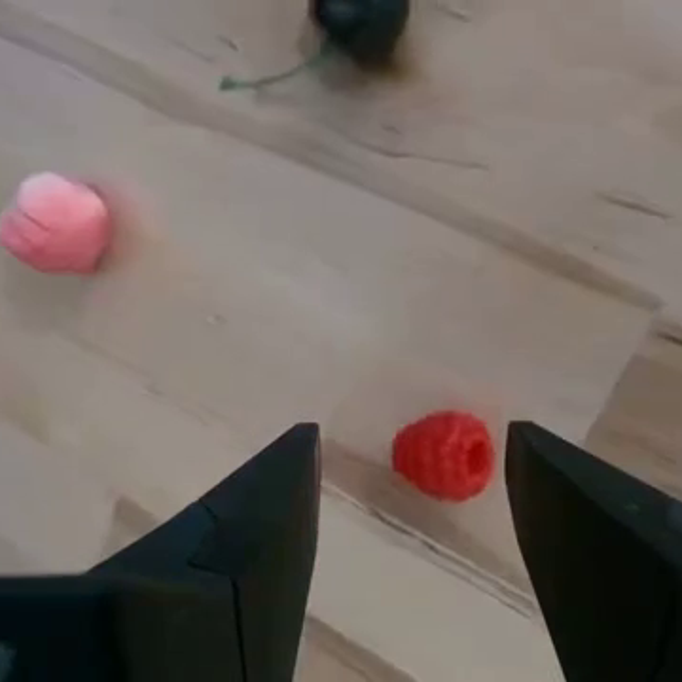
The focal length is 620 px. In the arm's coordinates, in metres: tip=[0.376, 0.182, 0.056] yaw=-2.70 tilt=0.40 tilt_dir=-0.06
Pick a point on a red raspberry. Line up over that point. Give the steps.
Red raspberry: at (444, 455)
Where the gripper would land: (483, 375)
Offset right in the image ≈ -0.006 m
Offset up in the image ≈ -0.018 m
Image right, in the arm's axes = (cos(yaw), sin(yaw)) = (cos(-2.70), sin(-2.70)) = (-0.904, -0.427)
Image up, in the arm's axes = (-sin(yaw), cos(yaw)) = (0.427, -0.904)
Move = offset right × image right + offset up × image up = -0.006 × (-0.904, -0.427) + (-0.018) × (0.427, -0.904) = (-0.002, 0.019) m
Goal = tip + move = (0.376, 0.182) + (-0.002, 0.019) = (0.374, 0.201) m
Length of the move = √((-0.002)² + 0.019²) = 0.019 m
Already lined up (within 0.02 m)? 0.019 < 0.02, so yes
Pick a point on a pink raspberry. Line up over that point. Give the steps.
Pink raspberry: at (53, 224)
Where the gripper would land: (483, 375)
Offset right in the image ≈ -0.120 m
Offset up in the image ≈ 0.040 m
Image right, in the arm's axes = (cos(yaw), sin(yaw)) = (cos(-2.70), sin(-2.70)) = (-0.904, -0.427)
Image up, in the arm's axes = (-sin(yaw), cos(yaw)) = (0.427, -0.904)
Move = offset right × image right + offset up × image up = -0.120 × (-0.904, -0.427) + 0.040 × (0.427, -0.904) = (0.126, 0.015) m
Goal = tip + move = (0.376, 0.182) + (0.126, 0.015) = (0.502, 0.197) m
Length of the move = √(0.126² + 0.015²) = 0.127 m
Already lined up (within 0.02 m)? 0.127 ≥ 0.02, so no
